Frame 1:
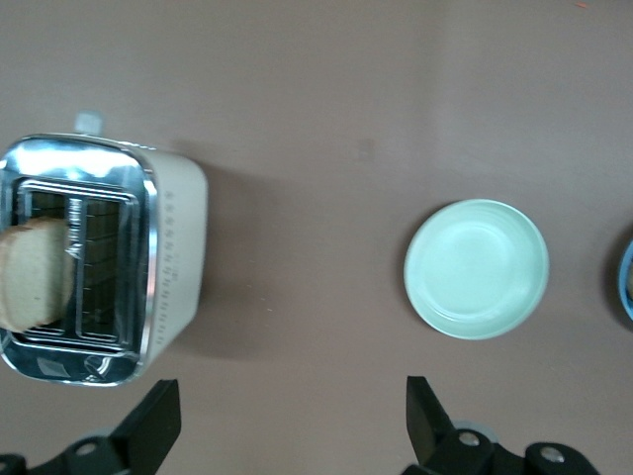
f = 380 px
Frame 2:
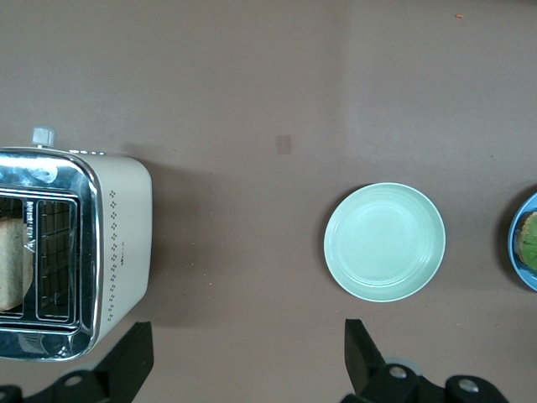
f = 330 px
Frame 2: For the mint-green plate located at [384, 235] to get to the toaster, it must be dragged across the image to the left.
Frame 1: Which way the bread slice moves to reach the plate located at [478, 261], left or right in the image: right.
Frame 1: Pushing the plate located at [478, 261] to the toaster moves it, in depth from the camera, closer
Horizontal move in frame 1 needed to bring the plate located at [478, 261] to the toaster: left.
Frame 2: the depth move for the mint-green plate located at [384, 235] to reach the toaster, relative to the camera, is closer
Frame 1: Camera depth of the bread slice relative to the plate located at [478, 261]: closer.
